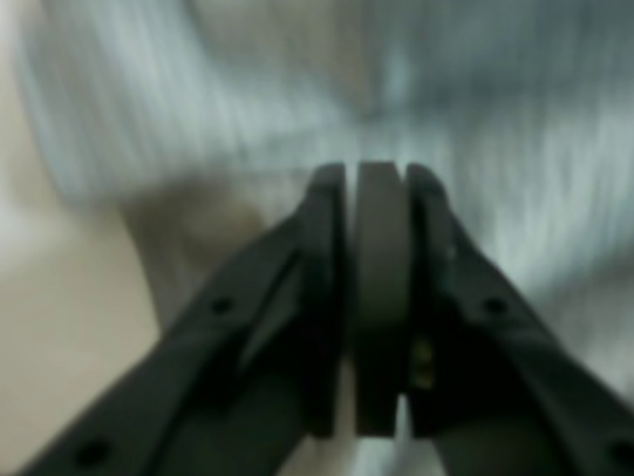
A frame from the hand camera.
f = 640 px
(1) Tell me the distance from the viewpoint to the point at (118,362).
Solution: It's 16.7 cm away.
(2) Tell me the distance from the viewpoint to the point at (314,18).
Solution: It's 12.9 cm away.
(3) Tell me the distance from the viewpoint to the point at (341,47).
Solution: It's 12.9 cm away.
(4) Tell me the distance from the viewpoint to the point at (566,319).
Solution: It's 11.9 cm away.
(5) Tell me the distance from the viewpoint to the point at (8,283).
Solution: It's 18.1 cm away.
